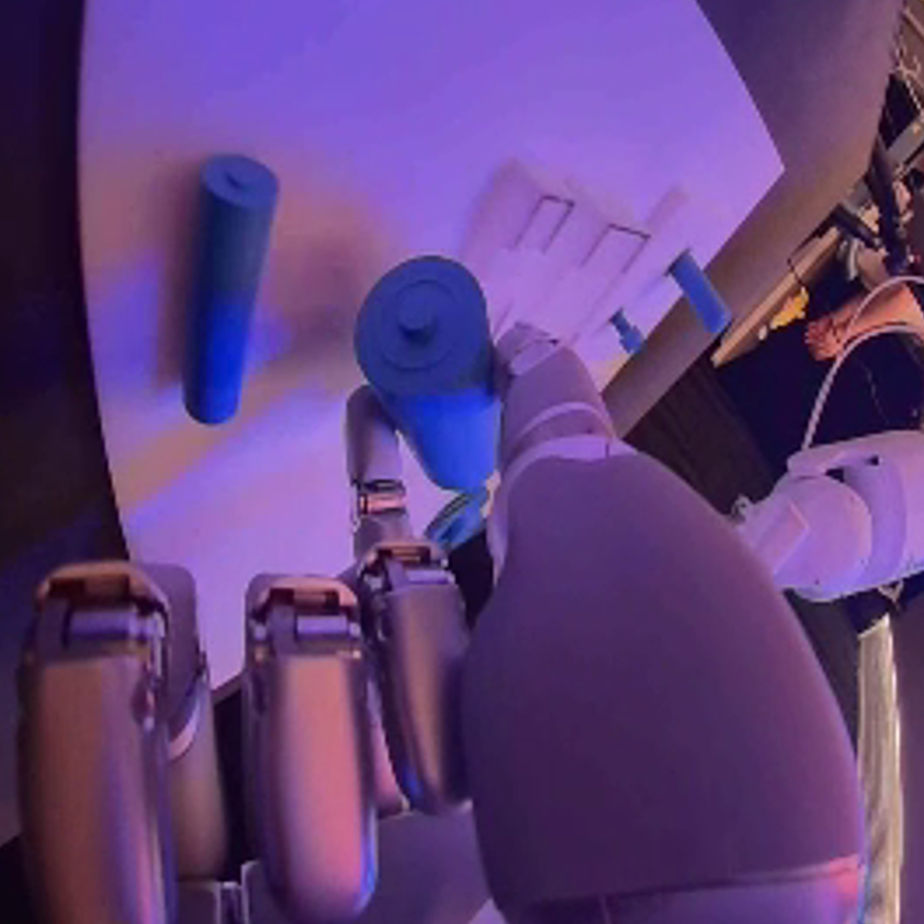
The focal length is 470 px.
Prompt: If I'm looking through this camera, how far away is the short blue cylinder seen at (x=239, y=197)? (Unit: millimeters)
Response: 65 mm.

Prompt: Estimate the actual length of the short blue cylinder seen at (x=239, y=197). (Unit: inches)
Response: 1.8 in.

